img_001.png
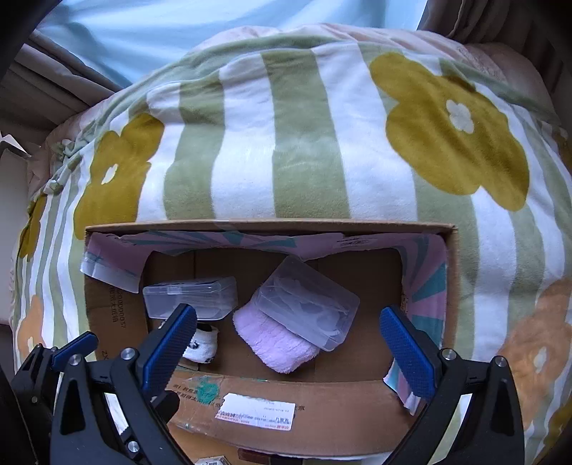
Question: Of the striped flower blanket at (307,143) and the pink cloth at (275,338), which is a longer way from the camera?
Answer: the striped flower blanket

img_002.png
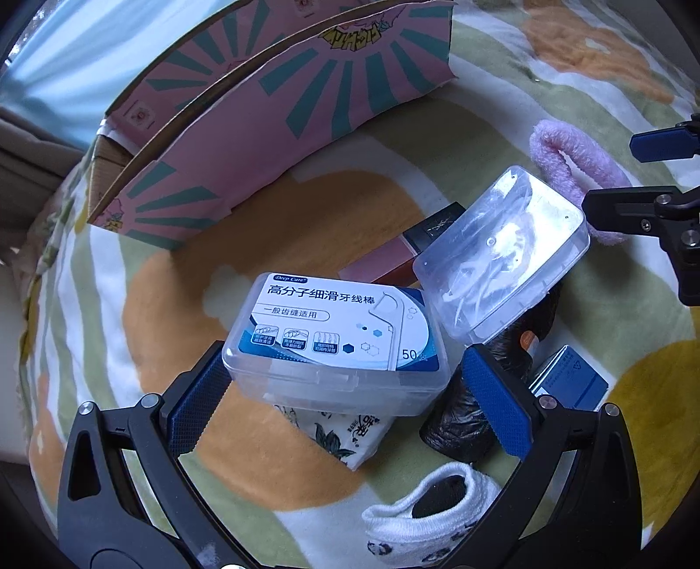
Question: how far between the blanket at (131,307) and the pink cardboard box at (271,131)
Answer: 22.1 cm

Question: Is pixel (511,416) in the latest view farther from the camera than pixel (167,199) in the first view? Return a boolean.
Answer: false

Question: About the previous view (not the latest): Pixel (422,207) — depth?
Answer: 17.5 cm

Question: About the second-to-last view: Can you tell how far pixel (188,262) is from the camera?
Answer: 22.0 cm

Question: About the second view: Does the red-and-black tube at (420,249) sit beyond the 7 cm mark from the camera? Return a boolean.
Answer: true

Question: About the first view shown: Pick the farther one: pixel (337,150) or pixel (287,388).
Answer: pixel (337,150)

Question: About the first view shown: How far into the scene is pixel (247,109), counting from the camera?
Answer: 24.9 cm

